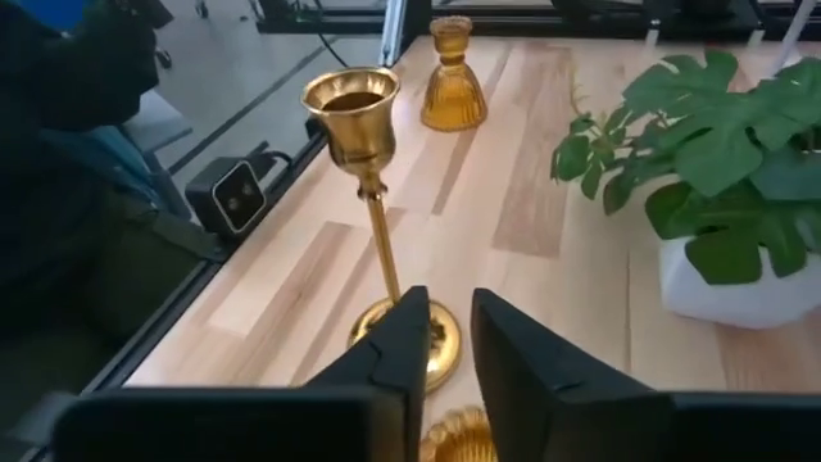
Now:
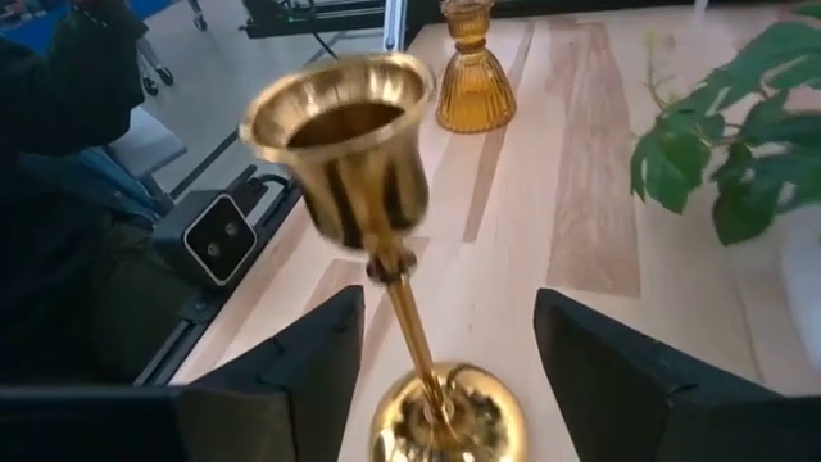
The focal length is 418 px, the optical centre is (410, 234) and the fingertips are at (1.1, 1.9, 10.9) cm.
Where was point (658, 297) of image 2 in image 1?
[571, 261]
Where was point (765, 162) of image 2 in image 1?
[634, 160]
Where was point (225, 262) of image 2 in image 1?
[241, 215]
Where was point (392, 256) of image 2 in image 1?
[373, 182]
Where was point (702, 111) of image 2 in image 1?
[615, 124]
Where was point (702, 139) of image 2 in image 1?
[606, 143]
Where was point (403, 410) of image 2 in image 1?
[369, 325]
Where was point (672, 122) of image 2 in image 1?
[578, 127]
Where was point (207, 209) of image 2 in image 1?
[231, 171]
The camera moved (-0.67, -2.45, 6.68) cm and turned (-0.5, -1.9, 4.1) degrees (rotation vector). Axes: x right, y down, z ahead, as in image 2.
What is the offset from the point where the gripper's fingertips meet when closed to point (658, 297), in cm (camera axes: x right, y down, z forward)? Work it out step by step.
Match in image 1: (571, 261)
Lens distortion: small
With the camera's turn undone = (571, 261) rotated by (0.5, 1.9, -4.1) degrees = (588, 245)
Parallax in x = 588 - 658 = -70 px
Pixels from centre = 588 - 410 = 178 px
Depth = (focal length * move right - pixels from centre * move ahead) / parallax = (418 * (-0.67) - 178 * 6.68) / (-70) = (-280.06 - 1189.04) / (-70) = -1469.1 / (-70) = 21.0 cm
Right of the camera = (x - centre x) * depth / focal length = (658 - 410) * 21.0 / 418 = 12.5 cm
Down from the camera = (y - centre y) * depth / focal length = (297 - 234) * 21.0 / 418 = 3.2 cm
Offset = (right, down, depth) - fingertips = (12.5, 3.2, 21.0) - (1.1, 1.9, 10.9) = (11.4, 1.3, 10.1) cm
Between the fingers? no
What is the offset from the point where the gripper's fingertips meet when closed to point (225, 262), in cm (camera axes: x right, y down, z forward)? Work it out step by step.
Match in image 1: (241, 215)
Lens distortion: small
With the camera's turn undone = (241, 215) rotated by (0.5, 1.9, -4.1) degrees = (256, 223)
Parallax in y = 223 - 262 = -39 px
Pixels from centre = 223 - 234 = -11 px
Depth = (focal length * move down - pixels from centre * move ahead) / parallax = (418 * (-2.45) - (-11) * 6.68) / (-39) = (-1024.1 - (-73.48)) / (-39) = -950.62 / (-39) = 24.4 cm
Right of the camera = (x - centre x) * depth / focal length = (225 - 410) * 24.4 / 418 = -10.8 cm
Down from the camera = (y - centre y) * depth / focal length = (262 - 234) * 24.4 / 418 = 1.6 cm
Offset = (right, down, depth) - fingertips = (-10.8, 1.6, 24.4) - (1.1, 1.9, 10.9) = (-11.9, -0.3, 13.5) cm
Between the fingers? no
